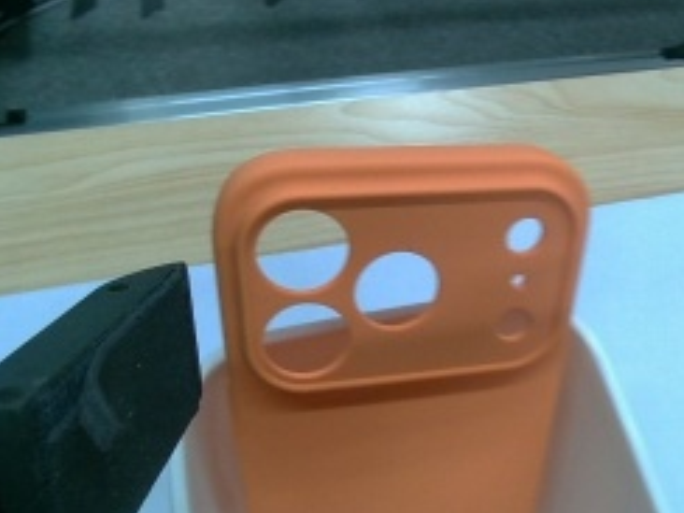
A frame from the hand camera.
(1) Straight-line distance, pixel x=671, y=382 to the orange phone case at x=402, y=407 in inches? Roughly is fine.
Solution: Around 6 inches.
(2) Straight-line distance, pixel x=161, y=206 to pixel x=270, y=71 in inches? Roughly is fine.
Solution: Around 44 inches.
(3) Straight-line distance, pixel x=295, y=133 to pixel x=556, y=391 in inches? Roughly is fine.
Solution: Around 9 inches.
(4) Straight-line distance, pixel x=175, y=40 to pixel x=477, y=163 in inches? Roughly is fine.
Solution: Around 55 inches.
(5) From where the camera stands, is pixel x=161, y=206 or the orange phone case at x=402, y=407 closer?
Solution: the orange phone case at x=402, y=407
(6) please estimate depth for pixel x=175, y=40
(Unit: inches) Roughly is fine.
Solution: About 55 inches from the camera.
